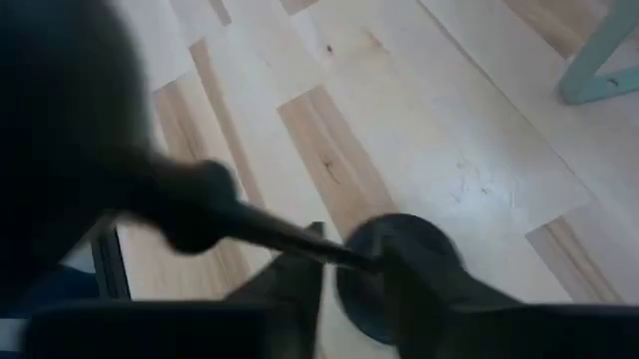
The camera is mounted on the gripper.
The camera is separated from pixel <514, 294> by 6.6 inches.
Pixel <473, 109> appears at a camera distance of 8.1 inches.
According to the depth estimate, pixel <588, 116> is 7.4 inches from the camera.
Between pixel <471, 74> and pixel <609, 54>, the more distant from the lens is pixel <471, 74>.
